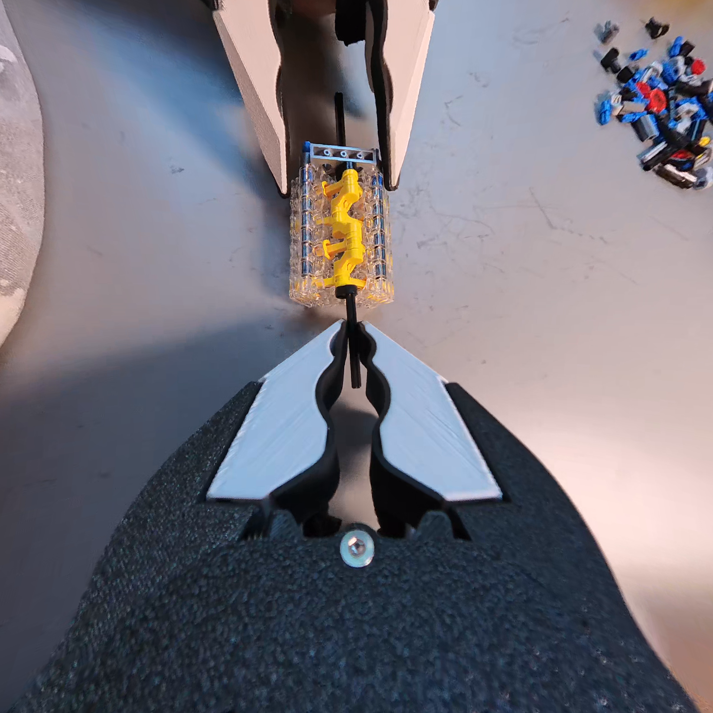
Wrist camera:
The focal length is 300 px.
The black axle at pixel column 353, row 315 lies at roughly 0.14 m from the camera.
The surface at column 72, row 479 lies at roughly 0.13 m from the camera.
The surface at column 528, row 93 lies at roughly 0.21 m from the camera.
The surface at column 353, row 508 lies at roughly 0.14 m from the camera.
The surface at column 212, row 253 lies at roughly 0.16 m from the camera.
